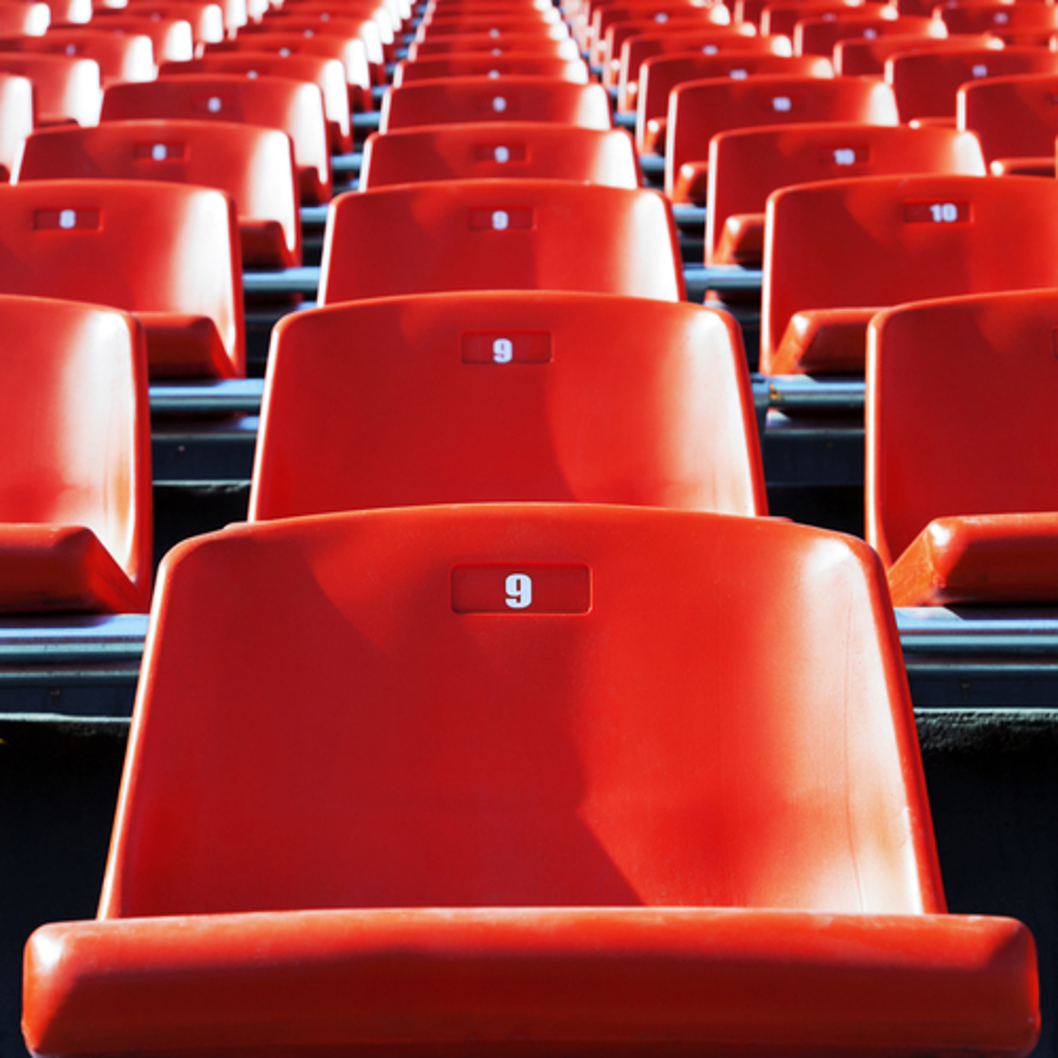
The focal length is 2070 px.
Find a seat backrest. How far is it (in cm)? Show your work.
Pixel: (525, 720)
Endpoints: (138, 720), (913, 720)
Span in the image = 913 - 138 = 775 px
True span ≈ 41.0 cm
Depth = focal length * true span / span in the image = 2070 * 41.0 / 775 = 109.5 cm
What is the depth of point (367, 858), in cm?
108.2
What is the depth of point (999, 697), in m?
1.421
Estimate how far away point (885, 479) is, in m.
1.526
